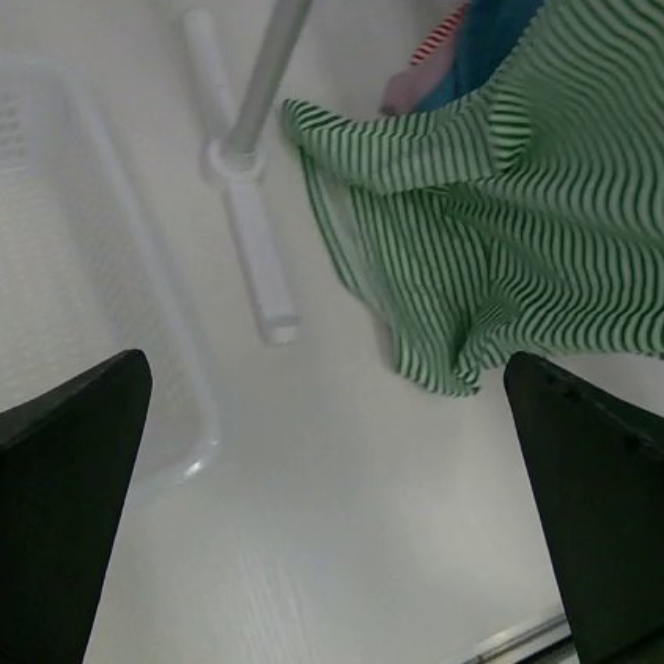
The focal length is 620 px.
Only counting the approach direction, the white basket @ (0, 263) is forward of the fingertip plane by 25.4 cm.
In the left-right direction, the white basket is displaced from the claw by 27.5 cm to the left.
